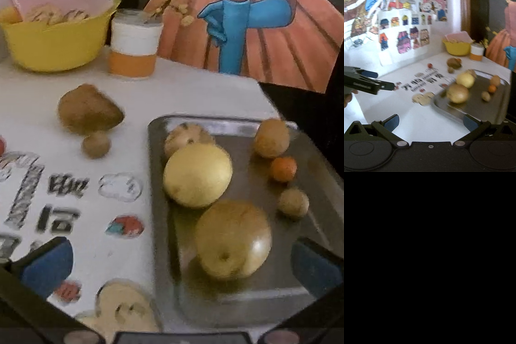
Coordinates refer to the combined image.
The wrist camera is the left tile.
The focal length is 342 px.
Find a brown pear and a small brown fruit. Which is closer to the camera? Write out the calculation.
Brown pear: at (233, 239), depth ≈ 21.7 cm
Small brown fruit: at (292, 202), depth ≈ 30.0 cm
Depths: 21.7 < 30.0
Closer to the camera: brown pear
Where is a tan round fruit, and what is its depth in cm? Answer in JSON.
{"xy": [272, 138], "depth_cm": 37.3}
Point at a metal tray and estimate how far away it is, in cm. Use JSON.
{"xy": [340, 221], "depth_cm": 31.2}
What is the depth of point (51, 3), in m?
0.457
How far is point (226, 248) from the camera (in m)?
0.215
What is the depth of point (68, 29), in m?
0.449
